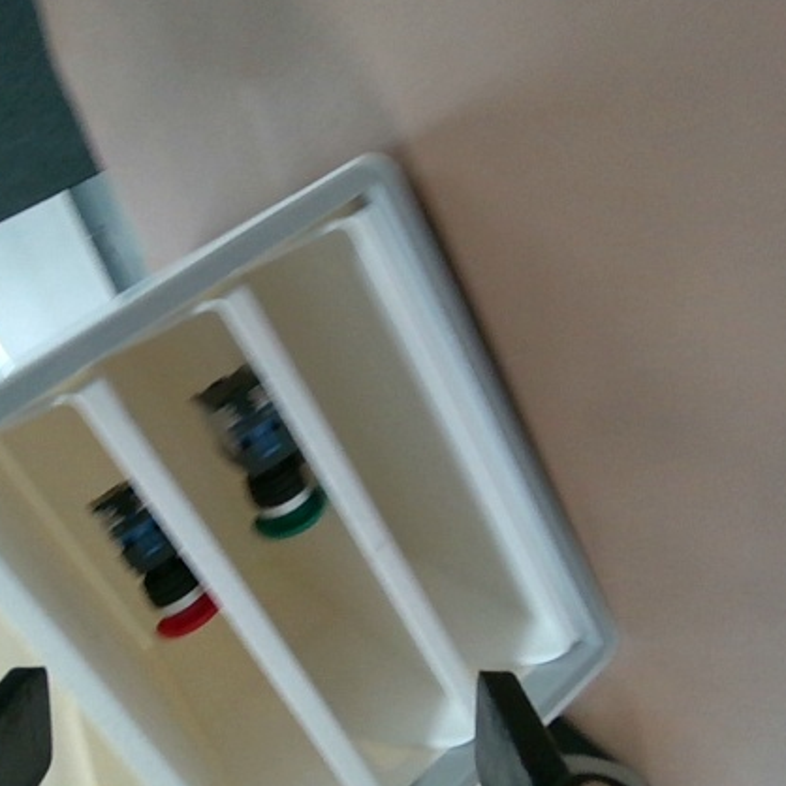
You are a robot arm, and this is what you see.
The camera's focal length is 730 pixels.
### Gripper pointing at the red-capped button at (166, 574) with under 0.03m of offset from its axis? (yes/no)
no

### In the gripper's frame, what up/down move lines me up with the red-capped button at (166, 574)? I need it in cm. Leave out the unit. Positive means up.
-2.1

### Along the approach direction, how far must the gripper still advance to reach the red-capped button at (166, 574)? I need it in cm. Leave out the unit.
18.4

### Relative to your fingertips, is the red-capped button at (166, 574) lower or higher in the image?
higher

